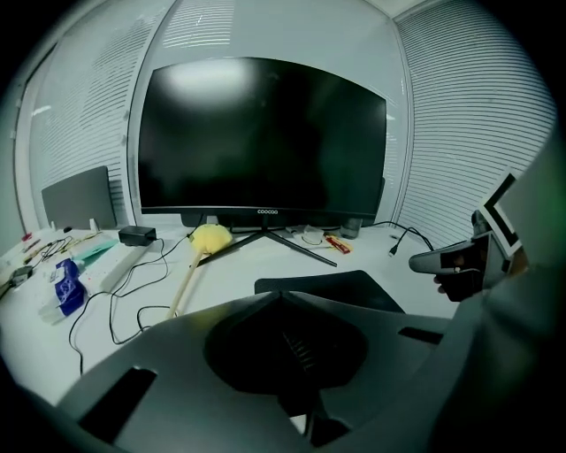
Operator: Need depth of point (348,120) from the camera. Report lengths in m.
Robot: Looks like 0.237 m.
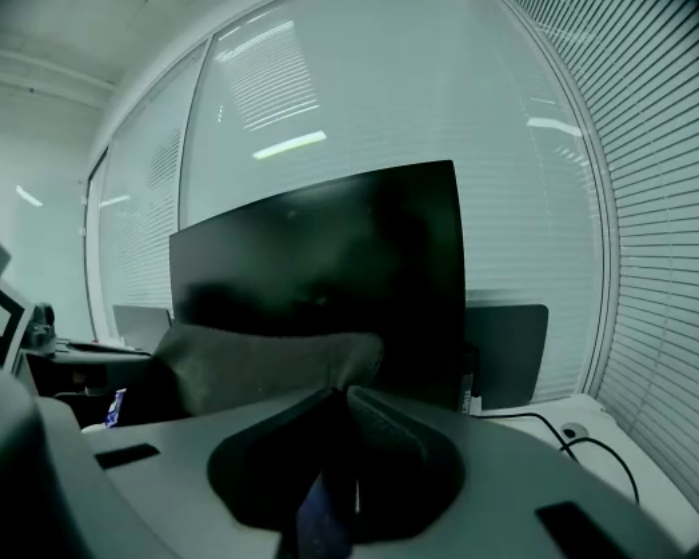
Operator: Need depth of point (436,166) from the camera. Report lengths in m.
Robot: Looks like 0.214 m.
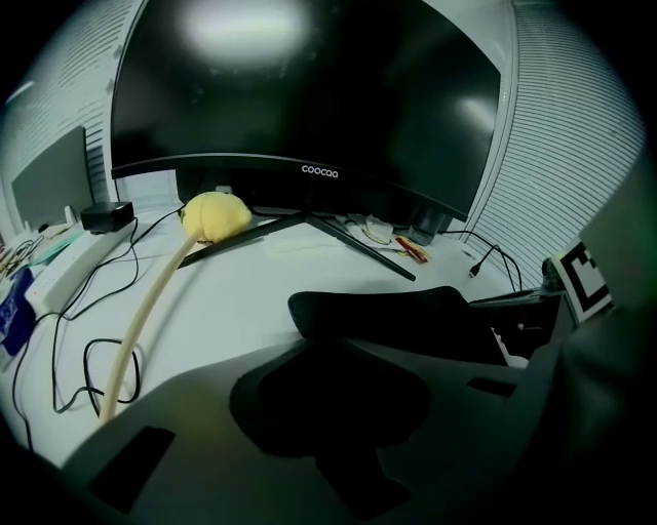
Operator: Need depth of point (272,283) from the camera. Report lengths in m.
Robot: Looks like 0.159 m.
